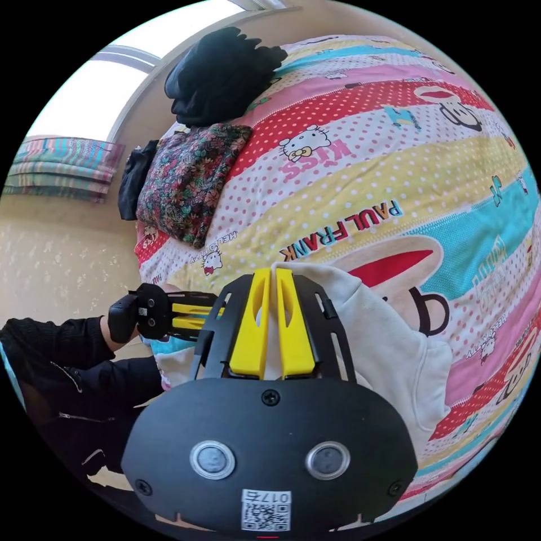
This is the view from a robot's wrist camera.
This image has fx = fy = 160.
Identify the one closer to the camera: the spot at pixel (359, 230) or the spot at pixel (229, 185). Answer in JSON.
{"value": "spot at pixel (359, 230)"}

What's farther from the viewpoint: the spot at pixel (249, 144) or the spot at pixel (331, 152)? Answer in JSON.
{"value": "spot at pixel (249, 144)"}

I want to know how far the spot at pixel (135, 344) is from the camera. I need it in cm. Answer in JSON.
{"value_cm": 103.4}

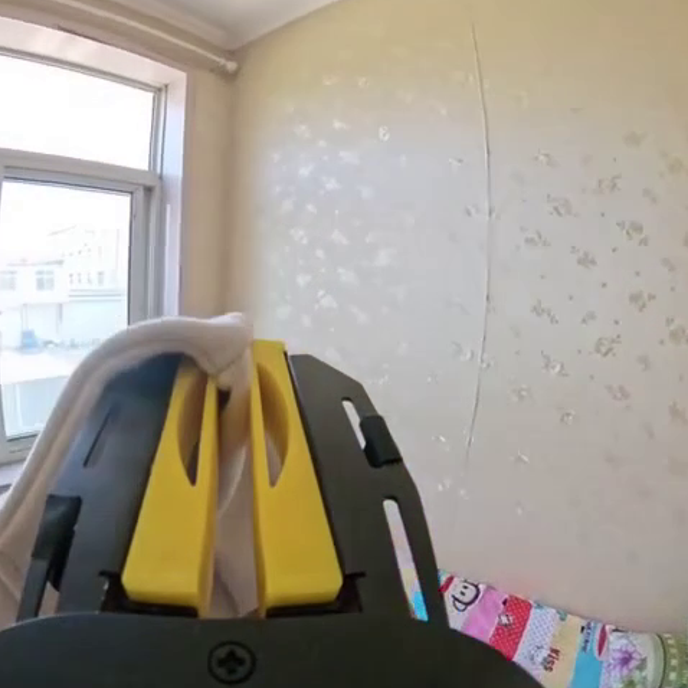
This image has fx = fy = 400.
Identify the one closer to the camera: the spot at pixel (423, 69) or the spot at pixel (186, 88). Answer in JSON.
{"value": "spot at pixel (423, 69)"}

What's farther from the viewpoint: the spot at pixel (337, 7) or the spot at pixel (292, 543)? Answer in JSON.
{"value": "spot at pixel (337, 7)"}

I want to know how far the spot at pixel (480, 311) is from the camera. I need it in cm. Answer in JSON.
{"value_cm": 152.4}

